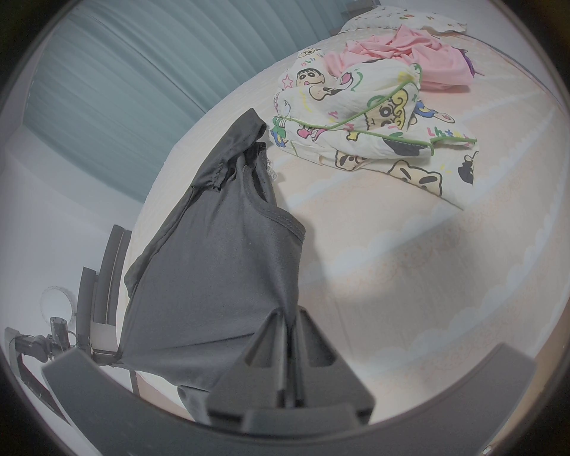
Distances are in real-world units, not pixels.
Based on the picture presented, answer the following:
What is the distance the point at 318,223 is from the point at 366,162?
71 millimetres

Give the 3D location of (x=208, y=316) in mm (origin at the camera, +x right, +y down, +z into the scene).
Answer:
(-77, 89, 133)

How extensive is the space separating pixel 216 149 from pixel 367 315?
0.274m

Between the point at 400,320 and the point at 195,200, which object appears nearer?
the point at 400,320

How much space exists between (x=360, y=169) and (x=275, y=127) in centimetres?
12.0

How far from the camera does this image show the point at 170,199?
15.41 inches

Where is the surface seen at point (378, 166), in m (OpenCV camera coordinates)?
(0.083, -0.054, 0.117)

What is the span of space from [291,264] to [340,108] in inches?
5.53

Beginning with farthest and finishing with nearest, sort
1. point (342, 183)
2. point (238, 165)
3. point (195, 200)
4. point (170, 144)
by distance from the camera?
point (170, 144)
point (195, 200)
point (238, 165)
point (342, 183)

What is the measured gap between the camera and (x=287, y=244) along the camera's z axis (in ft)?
0.390

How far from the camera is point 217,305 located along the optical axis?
13.5 cm

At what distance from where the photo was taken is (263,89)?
1.371 feet

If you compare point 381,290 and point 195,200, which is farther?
point 195,200

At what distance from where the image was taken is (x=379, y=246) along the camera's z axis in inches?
4.06

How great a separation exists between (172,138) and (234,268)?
1.845 metres

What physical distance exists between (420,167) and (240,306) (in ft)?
0.629

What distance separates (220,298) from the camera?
137 millimetres

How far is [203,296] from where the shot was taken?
14.9 cm

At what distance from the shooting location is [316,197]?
148mm

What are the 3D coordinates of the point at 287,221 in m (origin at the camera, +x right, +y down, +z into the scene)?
(0.003, -0.005, 0.125)

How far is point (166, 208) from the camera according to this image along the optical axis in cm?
38.1

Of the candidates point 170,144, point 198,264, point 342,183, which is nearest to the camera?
point 342,183
